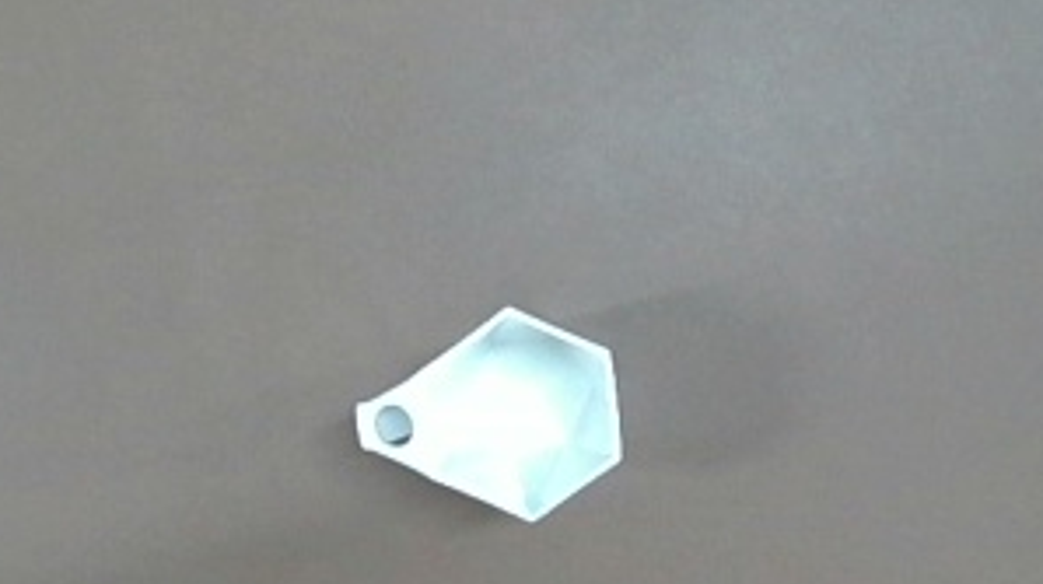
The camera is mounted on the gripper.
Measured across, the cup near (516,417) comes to 9.5 cm.
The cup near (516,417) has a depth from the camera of 58.1 cm.
